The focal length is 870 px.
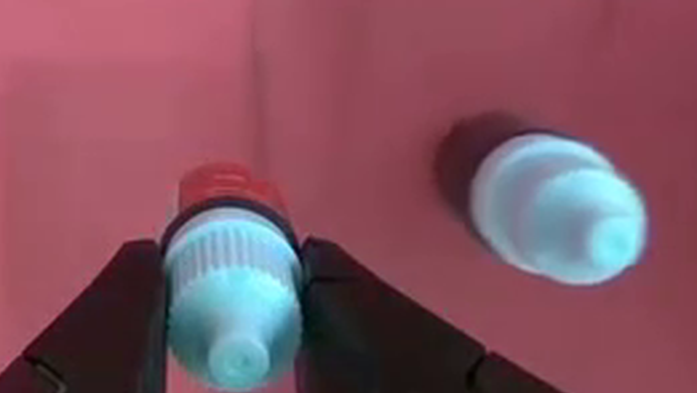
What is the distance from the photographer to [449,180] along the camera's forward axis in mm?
151

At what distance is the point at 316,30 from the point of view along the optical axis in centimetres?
14.4

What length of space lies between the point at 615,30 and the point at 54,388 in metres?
0.11

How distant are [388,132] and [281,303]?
0.200ft

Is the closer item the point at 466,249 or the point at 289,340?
the point at 289,340

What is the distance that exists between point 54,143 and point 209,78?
29 mm

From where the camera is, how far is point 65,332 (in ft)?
0.25

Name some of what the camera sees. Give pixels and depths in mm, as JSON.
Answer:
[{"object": "white cap", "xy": [228, 308], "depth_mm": 91}]

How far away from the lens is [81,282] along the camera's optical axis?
150mm

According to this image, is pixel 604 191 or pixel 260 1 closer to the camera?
pixel 604 191

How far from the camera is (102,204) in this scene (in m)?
0.15

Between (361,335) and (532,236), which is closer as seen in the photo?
(361,335)

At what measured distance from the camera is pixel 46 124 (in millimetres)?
143

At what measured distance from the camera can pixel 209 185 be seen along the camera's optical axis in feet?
0.40

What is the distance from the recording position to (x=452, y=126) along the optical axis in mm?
149

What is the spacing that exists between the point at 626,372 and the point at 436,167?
1.87 inches

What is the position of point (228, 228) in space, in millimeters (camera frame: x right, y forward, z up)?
(-14, 99, -4)

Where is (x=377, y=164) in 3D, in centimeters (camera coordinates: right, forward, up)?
(0.4, 15.0, 0.5)
